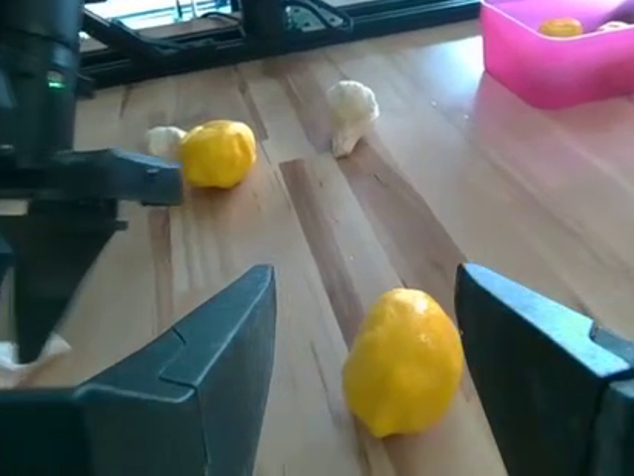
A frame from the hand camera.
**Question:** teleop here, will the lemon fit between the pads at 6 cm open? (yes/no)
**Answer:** Yes.

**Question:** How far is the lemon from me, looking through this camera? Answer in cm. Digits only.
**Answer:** 21

